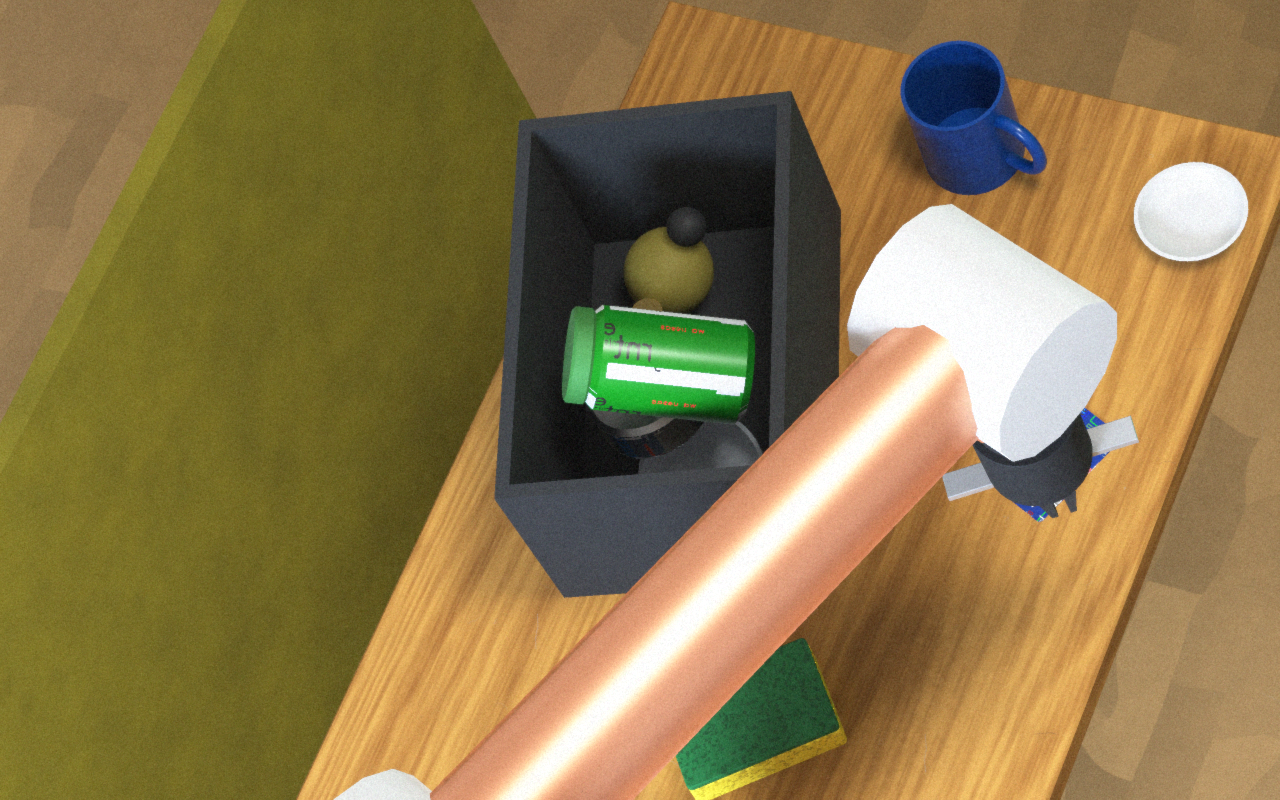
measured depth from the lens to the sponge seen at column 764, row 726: 224 centimetres.
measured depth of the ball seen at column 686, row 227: 237 centimetres.
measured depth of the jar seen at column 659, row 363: 222 centimetres.
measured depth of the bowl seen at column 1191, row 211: 237 centimetres.
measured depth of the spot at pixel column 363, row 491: 279 centimetres.
